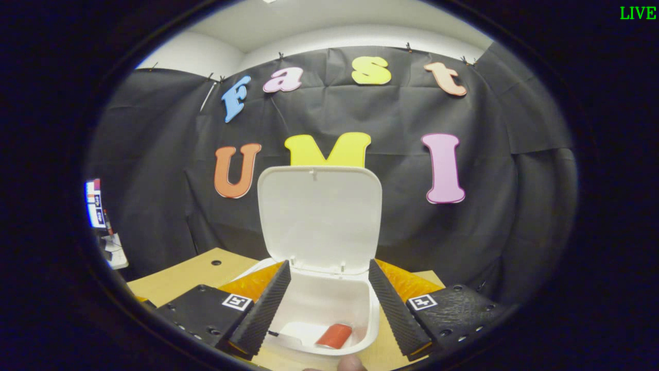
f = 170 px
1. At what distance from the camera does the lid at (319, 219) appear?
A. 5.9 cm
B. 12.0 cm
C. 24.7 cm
C.
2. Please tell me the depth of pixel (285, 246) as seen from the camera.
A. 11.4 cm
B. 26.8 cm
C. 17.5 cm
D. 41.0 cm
B.
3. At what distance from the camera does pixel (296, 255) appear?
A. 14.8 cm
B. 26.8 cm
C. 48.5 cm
B.
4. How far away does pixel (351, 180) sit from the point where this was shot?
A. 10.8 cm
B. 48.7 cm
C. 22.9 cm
C.
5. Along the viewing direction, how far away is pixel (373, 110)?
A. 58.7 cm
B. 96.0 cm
A.
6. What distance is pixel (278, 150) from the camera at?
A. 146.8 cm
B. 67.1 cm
B.
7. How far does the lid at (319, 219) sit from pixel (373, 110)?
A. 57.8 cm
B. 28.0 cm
A.
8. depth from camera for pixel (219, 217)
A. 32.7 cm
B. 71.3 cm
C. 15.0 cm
B.
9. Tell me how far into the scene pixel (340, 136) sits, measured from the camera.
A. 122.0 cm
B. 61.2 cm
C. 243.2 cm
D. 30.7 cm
B.
